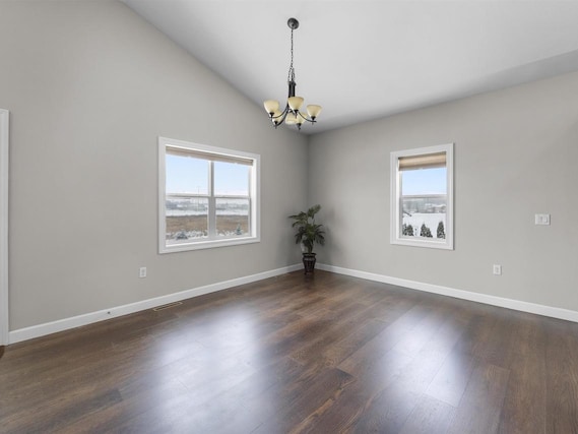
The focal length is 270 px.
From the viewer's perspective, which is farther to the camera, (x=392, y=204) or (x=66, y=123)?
(x=392, y=204)

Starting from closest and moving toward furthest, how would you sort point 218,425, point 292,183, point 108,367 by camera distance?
point 218,425, point 108,367, point 292,183

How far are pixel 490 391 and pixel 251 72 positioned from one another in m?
4.34

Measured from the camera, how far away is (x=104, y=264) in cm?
315

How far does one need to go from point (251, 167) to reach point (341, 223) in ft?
6.46

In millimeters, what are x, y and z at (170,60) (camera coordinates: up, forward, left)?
(2076, 3654, 1574)

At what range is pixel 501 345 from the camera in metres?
2.50

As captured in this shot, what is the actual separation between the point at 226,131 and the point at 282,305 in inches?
107

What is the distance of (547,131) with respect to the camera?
3115mm

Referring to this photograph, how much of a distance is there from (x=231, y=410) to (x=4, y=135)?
308 centimetres

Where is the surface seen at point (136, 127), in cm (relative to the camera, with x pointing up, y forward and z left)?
(109, 337, 186)

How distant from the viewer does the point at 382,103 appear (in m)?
4.06

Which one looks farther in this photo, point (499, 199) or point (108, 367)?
point (499, 199)

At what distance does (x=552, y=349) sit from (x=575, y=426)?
1.11 m

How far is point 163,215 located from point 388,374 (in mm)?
3094

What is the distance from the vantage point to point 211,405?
177cm

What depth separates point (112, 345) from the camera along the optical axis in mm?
2560

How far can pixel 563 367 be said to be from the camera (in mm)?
2144

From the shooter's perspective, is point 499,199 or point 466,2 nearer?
point 466,2

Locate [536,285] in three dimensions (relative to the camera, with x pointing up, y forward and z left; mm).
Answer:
(-811, 3225, -2958)

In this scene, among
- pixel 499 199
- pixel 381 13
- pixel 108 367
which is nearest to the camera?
pixel 108 367

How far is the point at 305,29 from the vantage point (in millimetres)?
3036

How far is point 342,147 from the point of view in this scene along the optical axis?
5115 millimetres
